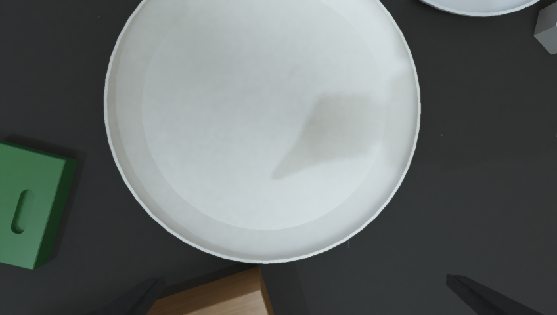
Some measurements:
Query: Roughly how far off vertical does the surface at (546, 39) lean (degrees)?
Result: about 0 degrees
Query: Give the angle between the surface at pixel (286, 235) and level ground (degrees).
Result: about 21 degrees
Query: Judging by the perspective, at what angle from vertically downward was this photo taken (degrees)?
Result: about 5 degrees
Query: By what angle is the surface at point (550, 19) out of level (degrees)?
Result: about 90 degrees
